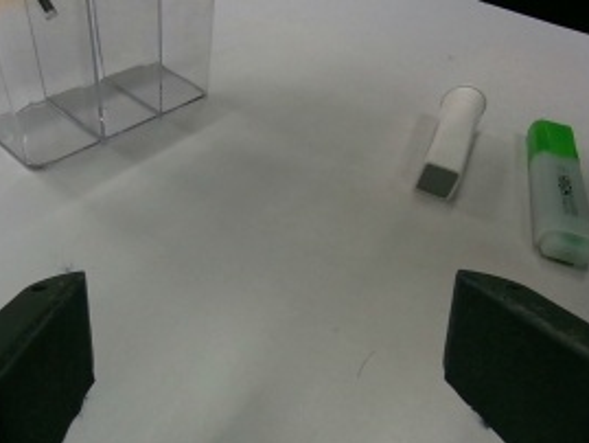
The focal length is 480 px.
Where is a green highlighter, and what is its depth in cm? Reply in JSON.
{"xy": [561, 218], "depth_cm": 23.0}
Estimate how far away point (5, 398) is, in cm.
6.1
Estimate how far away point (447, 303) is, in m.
0.21
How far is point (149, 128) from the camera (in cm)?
27.7
